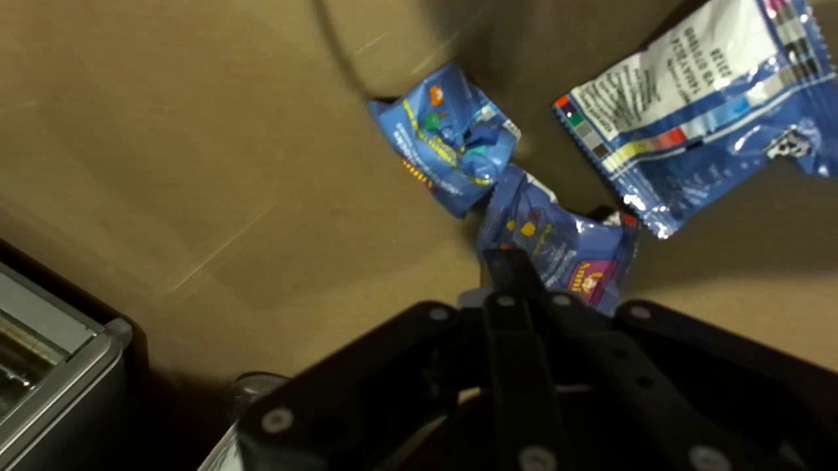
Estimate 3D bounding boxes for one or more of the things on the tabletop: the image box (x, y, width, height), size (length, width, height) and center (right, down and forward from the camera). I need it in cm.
1. blue snack packet: [369, 64, 151, 154], [6.2, 4.4, 1.8], [1.5, -4.2, 20.6] cm

